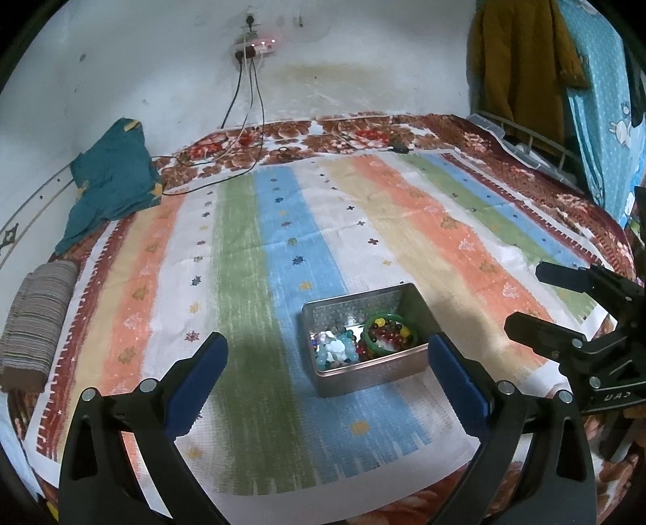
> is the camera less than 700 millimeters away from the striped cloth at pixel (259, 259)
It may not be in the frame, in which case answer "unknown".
Yes.
